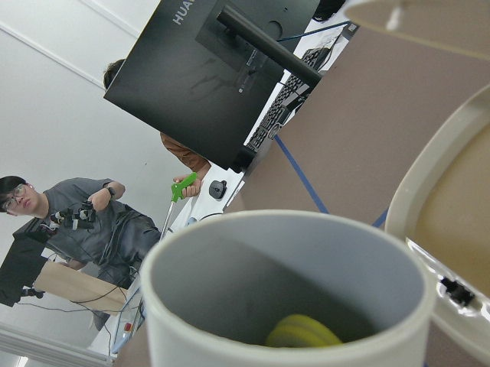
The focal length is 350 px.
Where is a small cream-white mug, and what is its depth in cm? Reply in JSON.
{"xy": [253, 283], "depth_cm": 15.0}
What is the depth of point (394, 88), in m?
0.495
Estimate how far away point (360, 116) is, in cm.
53.3
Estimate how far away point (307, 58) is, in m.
1.107
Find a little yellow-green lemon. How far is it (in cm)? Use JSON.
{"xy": [305, 332], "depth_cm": 13.0}
